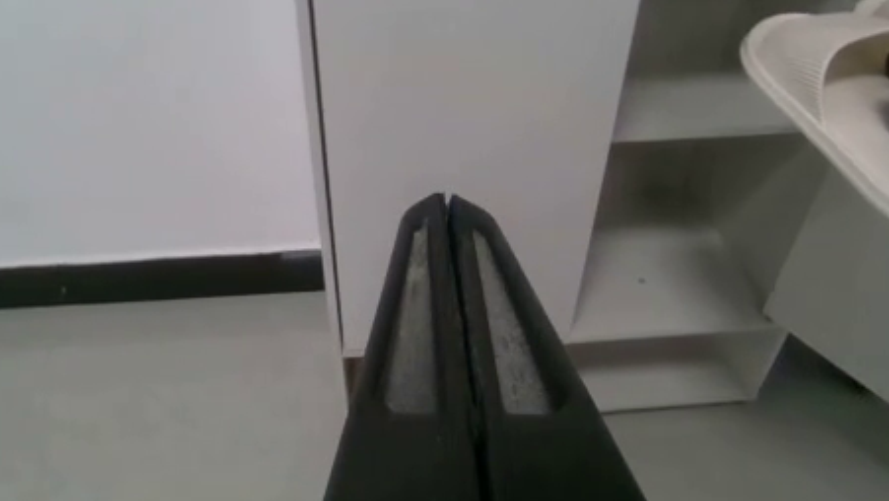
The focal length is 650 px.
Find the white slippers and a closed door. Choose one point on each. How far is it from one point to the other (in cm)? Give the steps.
White slippers: at (872, 99), depth ≈ 32.9 cm
Closed door: at (476, 60), depth ≈ 42.0 cm
Offset in the image plane ≈ 19.9 cm
Depth offset = 42.0 - 32.9 = 9.1 cm
Total distance = √(offset in the image plane² + depth offset²) = √(19.9² + 9.1²) = 21.9 cm
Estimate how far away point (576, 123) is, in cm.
45.4
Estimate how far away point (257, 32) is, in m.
0.623
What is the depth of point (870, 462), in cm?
64.8
